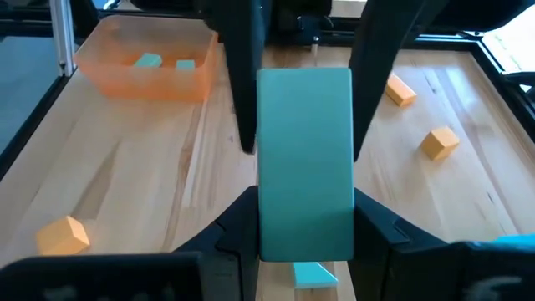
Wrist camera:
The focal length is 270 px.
Query: If y increases upward from the bottom of the image, is the y of the orange cube at [399, 93] minus the y of the small tan cube at [62, 238] negative or positive?
Result: positive
Query: In a mirrored copy of the camera image, which side of the orange cube at [399, 93] would the teal block at [305, 121] appear on: right or left?
Result: right
Query: A sideways reach starts at the orange cube at [399, 93] and ends at the teal block at [305, 121]. Which image direction is that, right or left?
Result: left
Query: Towing the small tan cube at [62, 238] and the orange cube at [399, 93] away from the lens together, is the small tan cube at [62, 238] the trailing one?
Result: yes
Query: If someone denied that the small tan cube at [62, 238] is nearer the camera than the teal block at [305, 121], would they be wrong or right?
Result: right
Query: If this image loads line by line from the top down, which of the small tan cube at [62, 238] or the teal block at [305, 121] appears on screen first?
Result: the teal block
